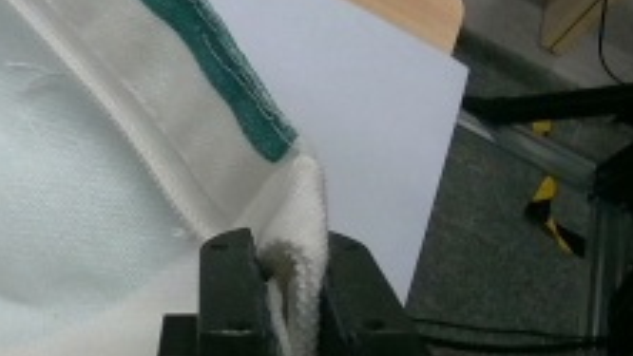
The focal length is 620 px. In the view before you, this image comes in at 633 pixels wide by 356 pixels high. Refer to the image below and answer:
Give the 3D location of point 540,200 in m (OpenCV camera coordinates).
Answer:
(0.406, 0.046, 1.217)

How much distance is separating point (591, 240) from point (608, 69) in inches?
18.49

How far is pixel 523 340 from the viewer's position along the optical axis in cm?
104.1

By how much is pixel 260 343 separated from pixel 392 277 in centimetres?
19.1

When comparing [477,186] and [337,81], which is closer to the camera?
[337,81]

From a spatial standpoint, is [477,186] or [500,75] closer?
[477,186]

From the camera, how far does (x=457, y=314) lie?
3.356ft

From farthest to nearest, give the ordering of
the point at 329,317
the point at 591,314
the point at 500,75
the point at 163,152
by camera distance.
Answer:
the point at 500,75 > the point at 591,314 > the point at 163,152 > the point at 329,317

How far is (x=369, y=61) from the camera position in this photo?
0.330 m

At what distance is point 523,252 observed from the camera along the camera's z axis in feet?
3.746

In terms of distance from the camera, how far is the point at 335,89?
1.015 ft

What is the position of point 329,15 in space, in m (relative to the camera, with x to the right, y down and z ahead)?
(0.005, -0.084, 0.337)

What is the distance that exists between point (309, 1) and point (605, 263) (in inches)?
40.74

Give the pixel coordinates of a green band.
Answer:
(192, 29)

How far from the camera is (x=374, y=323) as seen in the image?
0.079 meters

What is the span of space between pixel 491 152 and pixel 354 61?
38.18 inches

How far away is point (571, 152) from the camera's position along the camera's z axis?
1.311m

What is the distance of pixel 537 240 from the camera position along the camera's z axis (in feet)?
3.837
